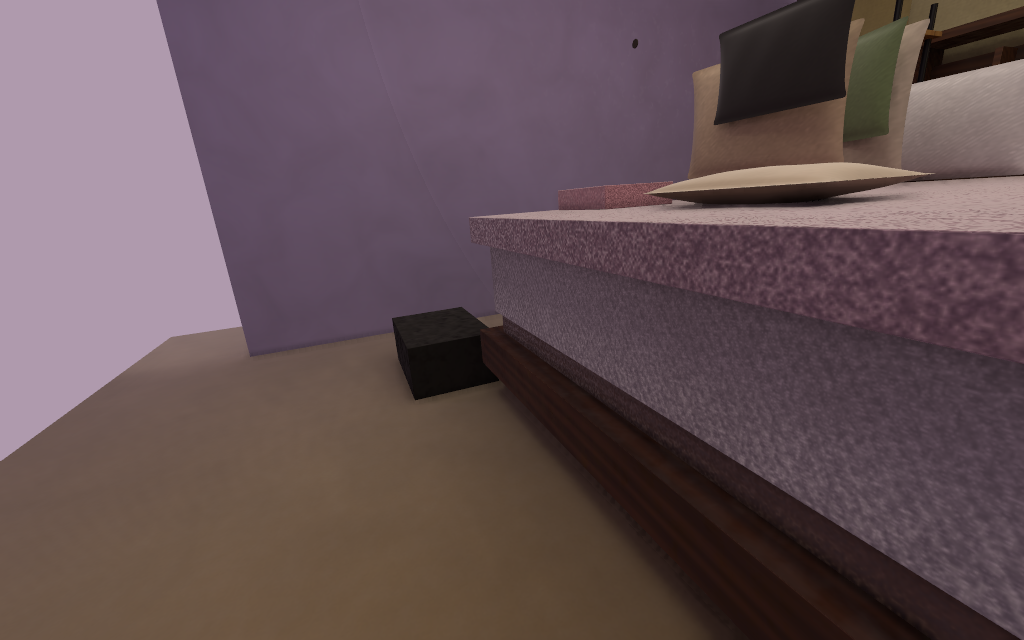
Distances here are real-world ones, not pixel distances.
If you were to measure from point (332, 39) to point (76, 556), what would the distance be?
2299mm

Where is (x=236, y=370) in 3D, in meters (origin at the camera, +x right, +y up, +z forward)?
(-1.413, -0.259, 2.106)

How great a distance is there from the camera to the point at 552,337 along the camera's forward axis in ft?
3.691

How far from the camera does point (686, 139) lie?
3059 mm

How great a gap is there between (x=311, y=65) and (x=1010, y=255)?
2595 millimetres

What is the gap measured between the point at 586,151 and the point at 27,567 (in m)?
2.986

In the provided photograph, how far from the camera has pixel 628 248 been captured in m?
0.664

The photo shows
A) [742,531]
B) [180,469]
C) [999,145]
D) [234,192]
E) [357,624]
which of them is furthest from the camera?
[234,192]

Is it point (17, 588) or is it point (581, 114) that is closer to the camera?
point (17, 588)

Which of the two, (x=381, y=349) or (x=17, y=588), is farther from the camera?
(x=381, y=349)

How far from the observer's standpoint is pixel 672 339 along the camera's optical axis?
691 mm

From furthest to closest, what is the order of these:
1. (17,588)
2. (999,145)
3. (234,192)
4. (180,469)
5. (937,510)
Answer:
(234,192)
(999,145)
(180,469)
(17,588)
(937,510)

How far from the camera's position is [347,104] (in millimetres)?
2194

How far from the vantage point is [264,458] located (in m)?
1.313

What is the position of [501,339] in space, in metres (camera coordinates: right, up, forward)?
(-0.038, -0.070, 1.477)

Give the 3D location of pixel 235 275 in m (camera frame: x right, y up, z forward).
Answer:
(-1.471, 0.237, 2.183)

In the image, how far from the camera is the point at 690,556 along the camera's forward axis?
2.180 feet

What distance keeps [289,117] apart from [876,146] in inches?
100.91

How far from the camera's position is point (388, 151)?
7.617 ft

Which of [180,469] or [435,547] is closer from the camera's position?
[435,547]

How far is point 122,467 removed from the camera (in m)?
1.320

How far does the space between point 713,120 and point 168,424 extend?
2.340m

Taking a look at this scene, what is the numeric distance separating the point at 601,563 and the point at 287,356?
2026 millimetres
